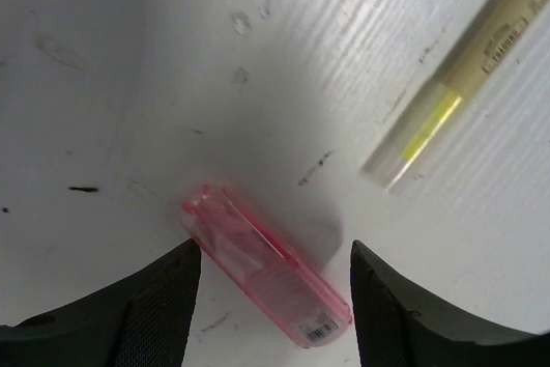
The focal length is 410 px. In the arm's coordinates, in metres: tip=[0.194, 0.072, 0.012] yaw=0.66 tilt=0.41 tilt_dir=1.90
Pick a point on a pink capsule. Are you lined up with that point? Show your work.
Pink capsule: pixel (266, 264)
Where the gripper would land: (273, 248)
Error right in the image: about -0.002 m
Error up in the image: about -0.003 m
Image right, in the arm's axes = (cos(yaw), sin(yaw)) = (cos(0.66), sin(0.66)) = (0.790, 0.613)
Image up, in the arm's axes = (-sin(yaw), cos(yaw)) = (-0.613, 0.790)
Move = error right * image right + error up * image up = -0.002 * (0.790, 0.613) + (-0.003) * (-0.613, 0.790) = (0.000, -0.004) m
New position = tip + move = (0.194, 0.072) + (0.000, -0.004) = (0.194, 0.068) m
Length of the move = sqrt(0.000^2 + (-0.004)^2) = 0.004 m
Lined up (within 0.02 m)? 0.004 < 0.02, so yes
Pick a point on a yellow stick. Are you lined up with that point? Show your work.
Yellow stick: pixel (476, 62)
Where the gripper would land: (273, 248)
Error right in the image: about 0.063 m
Error up in the image: about 0.065 m
Image right, in the arm's axes = (cos(yaw), sin(yaw)) = (cos(0.66), sin(0.66)) = (0.790, 0.613)
Image up, in the arm's axes = (-sin(yaw), cos(yaw)) = (-0.613, 0.790)
Move = error right * image right + error up * image up = 0.063 * (0.790, 0.613) + 0.065 * (-0.613, 0.790) = (0.010, 0.090) m
New position = tip + move = (0.194, 0.072) + (0.010, 0.090) = (0.204, 0.162) m
Length of the move = sqrt(0.010^2 + 0.090^2) = 0.091 m
Lined up (within 0.02 m)? 0.091 >= 0.02, so no
